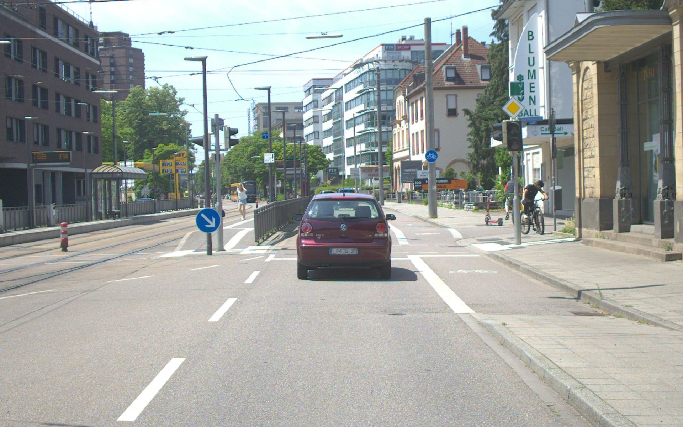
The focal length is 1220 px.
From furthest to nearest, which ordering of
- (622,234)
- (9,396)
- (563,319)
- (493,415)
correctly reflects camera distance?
(622,234), (563,319), (9,396), (493,415)

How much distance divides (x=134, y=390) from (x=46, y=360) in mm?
2092

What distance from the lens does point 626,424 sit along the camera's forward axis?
7364mm

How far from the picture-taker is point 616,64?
2766 cm

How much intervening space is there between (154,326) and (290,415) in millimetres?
5533

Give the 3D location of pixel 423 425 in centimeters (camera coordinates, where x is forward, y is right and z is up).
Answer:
(771, 53, -136)

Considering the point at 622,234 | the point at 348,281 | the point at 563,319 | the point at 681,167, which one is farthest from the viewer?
the point at 622,234

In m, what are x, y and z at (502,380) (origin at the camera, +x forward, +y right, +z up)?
(9.54, 1.28, -1.33)

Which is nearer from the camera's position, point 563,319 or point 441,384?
point 441,384

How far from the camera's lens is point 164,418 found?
787cm

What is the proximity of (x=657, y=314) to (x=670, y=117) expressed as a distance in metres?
9.87

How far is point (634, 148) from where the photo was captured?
26.2m

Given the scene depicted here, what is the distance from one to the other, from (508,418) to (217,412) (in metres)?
1.93

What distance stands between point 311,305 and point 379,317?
1.65 metres

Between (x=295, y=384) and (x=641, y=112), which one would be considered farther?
(x=641, y=112)

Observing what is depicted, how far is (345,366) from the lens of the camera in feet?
33.5

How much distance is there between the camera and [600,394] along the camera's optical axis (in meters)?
8.36

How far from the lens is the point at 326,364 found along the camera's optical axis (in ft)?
34.0

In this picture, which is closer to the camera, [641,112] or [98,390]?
[98,390]

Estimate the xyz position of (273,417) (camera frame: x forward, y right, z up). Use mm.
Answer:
(7962, -432, -1352)

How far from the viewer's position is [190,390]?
8931mm

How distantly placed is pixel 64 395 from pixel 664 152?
18408 millimetres

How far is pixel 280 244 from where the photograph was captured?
1209 inches
